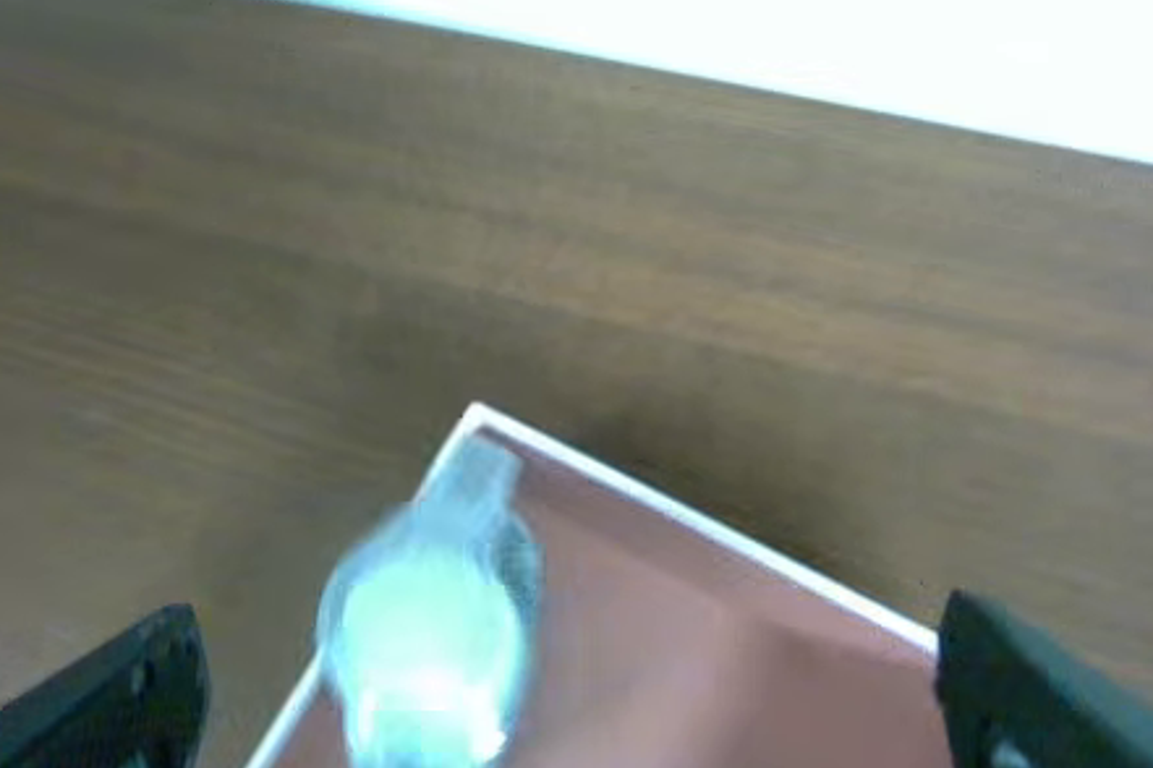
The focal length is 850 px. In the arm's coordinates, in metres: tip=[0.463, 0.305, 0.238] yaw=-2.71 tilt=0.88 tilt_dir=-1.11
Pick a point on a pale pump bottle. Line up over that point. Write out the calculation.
Pale pump bottle: pixel (422, 643)
Where the gripper would land: (563, 720)
Offset right in the image ~ -0.026 m
Offset up in the image ~ 0.009 m
Image right, in the arm's axes = (cos(yaw), sin(yaw)) = (cos(-2.71), sin(-2.71)) = (-0.908, -0.418)
Image up, in the arm's axes = (-sin(yaw), cos(yaw)) = (0.418, -0.908)
Move = offset right * image right + offset up * image up = -0.026 * (-0.908, -0.418) + 0.009 * (0.418, -0.908) = (0.027, 0.003) m
Goal = tip + move = (0.463, 0.305) + (0.027, 0.003) = (0.490, 0.308) m
Distance to move = sqrt(0.027**2 + 0.003**2) = 0.027 m
Lined up before the move (within 0.02 m)? 0.027 >= 0.02, so no
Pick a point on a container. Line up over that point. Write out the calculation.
Container: pixel (759, 711)
Where the gripper would land: (563, 720)
Offset right in the image ~ 0.072 m
Offset up in the image ~ 0.002 m
Image right, in the arm's axes = (cos(yaw), sin(yaw)) = (cos(-2.71), sin(-2.71)) = (-0.908, -0.418)
Image up, in the arm's axes = (-sin(yaw), cos(yaw)) = (0.418, -0.908)
Move = offset right * image right + offset up * image up = 0.072 * (-0.908, -0.418) + 0.002 * (0.418, -0.908) = (-0.065, -0.032) m
Goal = tip + move = (0.463, 0.305) + (-0.065, -0.032) = (0.398, 0.273) m
Distance to move = sqrt((-0.065)**2 + (-0.032)**2) = 0.072 m
Lined up before the move (within 0.02 m)? 0.072 >= 0.02, so no
